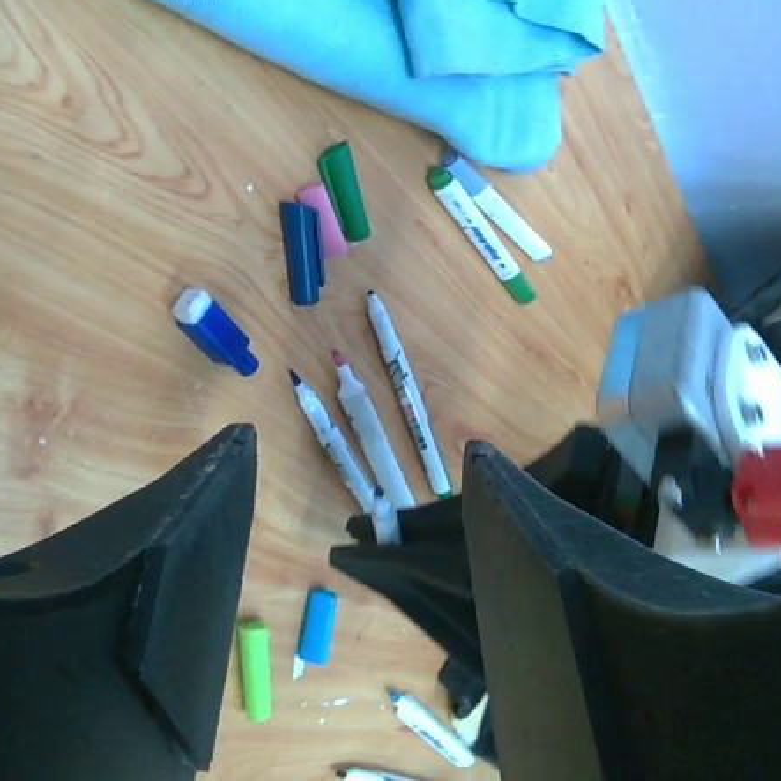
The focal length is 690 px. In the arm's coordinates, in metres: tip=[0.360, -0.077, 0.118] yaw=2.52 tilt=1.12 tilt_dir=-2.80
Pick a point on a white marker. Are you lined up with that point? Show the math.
White marker: at (413, 714)
Going straight down, the gripper lands at: (93, 406)
Offset right in the image: about 0.187 m
Offset up in the image: about -0.179 m
Image right, in the arm's axes = (cos(yaw), sin(yaw)) = (cos(2.52), sin(2.52)) = (-0.813, 0.582)
Image up, in the arm's axes = (-sin(yaw), cos(yaw)) = (-0.582, -0.813)
Move = offset right * image right + offset up * image up = 0.187 * (-0.813, 0.582) + (-0.179) * (-0.582, -0.813) = (-0.048, 0.254) m
New position = tip + move = (0.360, -0.077) + (-0.048, 0.254) = (0.312, 0.177) m
Length of the move = sqrt((-0.048)^2 + 0.254^2) = 0.258 m
Lined up (within 0.02 m)? 0.258 >= 0.02, so no
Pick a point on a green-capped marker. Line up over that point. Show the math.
Green-capped marker: at (335, 163)
Going straight down, the gripper lands at: (93, 406)
Offset right in the image: about 0.100 m
Offset up in the image: about 0.097 m
Image right, in the arm's axes = (cos(yaw), sin(yaw)) = (cos(2.52), sin(2.52)) = (-0.813, 0.582)
Image up, in the arm's axes = (-sin(yaw), cos(yaw)) = (-0.582, -0.813)
Move = offset right * image right + offset up * image up = 0.100 * (-0.813, 0.582) + 0.097 * (-0.582, -0.813) = (-0.138, -0.021) m
New position = tip + move = (0.360, -0.077) + (-0.138, -0.021) = (0.222, -0.098) m
Length of the move = sqrt((-0.138)^2 + (-0.021)^2) = 0.140 m
Already lined up (within 0.02 m)? 0.140 >= 0.02, so no
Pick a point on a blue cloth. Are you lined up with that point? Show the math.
Blue cloth: at (457, 32)
Going straight down, the gripper lands at: (93, 406)
Offset right in the image: about 0.141 m
Offset up in the image: about 0.157 m
Image right, in the arm's axes = (cos(yaw), sin(yaw)) = (cos(2.52), sin(2.52)) = (-0.813, 0.582)
Image up, in the arm's axes = (-sin(yaw), cos(yaw)) = (-0.582, -0.813)
Move = offset right * image right + offset up * image up = 0.141 * (-0.813, 0.582) + 0.157 * (-0.582, -0.813) = (-0.206, -0.046) m
New position = tip + move = (0.360, -0.077) + (-0.206, -0.046) = (0.154, -0.123) m
Length of the move = sqrt((-0.206)^2 + (-0.046)^2) = 0.211 m
Lined up (within 0.02 m)? 0.211 >= 0.02, so no
